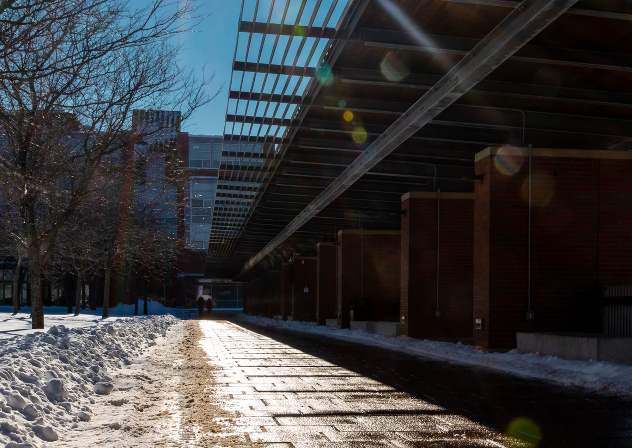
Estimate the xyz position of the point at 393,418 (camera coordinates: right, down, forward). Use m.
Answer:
(0.81, 2.03, 6.68)

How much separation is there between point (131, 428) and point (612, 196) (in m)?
12.7

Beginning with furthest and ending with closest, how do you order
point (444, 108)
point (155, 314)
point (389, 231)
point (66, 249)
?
point (155, 314)
point (389, 231)
point (66, 249)
point (444, 108)

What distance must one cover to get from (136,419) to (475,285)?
10.7 meters

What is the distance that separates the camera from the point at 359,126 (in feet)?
50.9

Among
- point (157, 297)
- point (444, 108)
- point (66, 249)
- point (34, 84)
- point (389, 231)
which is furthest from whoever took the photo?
point (157, 297)

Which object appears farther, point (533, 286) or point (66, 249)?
point (66, 249)

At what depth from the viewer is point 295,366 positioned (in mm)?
12148

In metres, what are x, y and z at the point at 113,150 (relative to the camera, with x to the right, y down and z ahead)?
(-4.34, -1.58, 13.70)

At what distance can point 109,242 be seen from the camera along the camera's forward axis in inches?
1027

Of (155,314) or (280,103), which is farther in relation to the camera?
(155,314)

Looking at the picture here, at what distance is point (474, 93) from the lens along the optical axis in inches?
494

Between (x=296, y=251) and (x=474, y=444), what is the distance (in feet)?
131

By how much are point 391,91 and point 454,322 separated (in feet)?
31.3

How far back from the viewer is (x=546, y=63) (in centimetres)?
1073

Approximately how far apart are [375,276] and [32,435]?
2508cm

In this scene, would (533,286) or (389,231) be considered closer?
(533,286)

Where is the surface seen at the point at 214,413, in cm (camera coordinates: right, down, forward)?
(-110, 204, 692)

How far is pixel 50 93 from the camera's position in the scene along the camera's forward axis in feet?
31.6

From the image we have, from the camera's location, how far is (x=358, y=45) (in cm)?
1075

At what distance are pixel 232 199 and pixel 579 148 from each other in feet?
55.0

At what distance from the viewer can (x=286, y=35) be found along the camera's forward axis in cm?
1037

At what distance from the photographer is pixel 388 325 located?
22.6m
